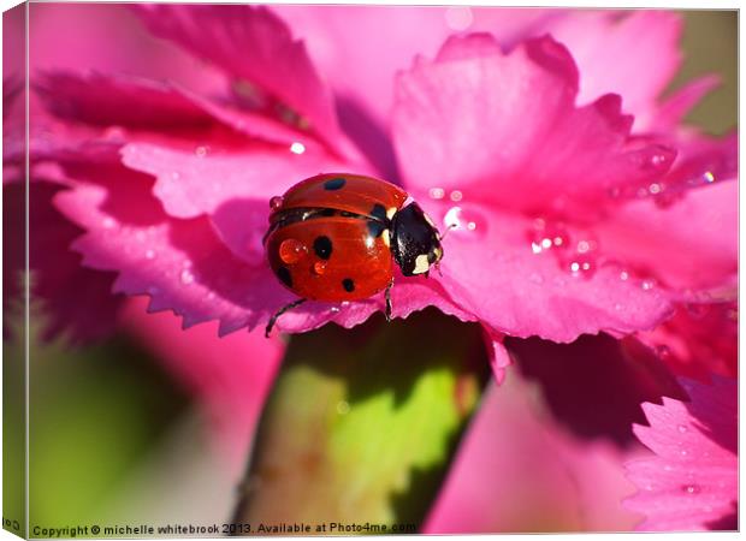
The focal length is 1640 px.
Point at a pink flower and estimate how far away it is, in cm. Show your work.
Pixel: (434, 140)
Opposite edges: (40, 149), (733, 183)
Span in pixels = sqrt((733 - 40)^2 + (183 - 149)^2) = 694 px
True span ≈ 2.7 cm
Distance from the camera = focal length * true span / span in pixels = 1640 * 2.7 / 694 = 6.4 cm
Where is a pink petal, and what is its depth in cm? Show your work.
Pixel: (203, 257)
Opposite edges: (59, 207), (471, 319)
Span in pixels = sqrt((471 - 59)^2 + (319 - 207)^2) = 427 px
True span ≈ 1.6 cm
Distance from the camera = focal length * true span / span in pixels = 1640 * 1.6 / 427 = 6.1 cm
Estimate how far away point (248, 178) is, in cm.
6.4
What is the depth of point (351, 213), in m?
0.061
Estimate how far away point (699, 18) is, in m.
0.076
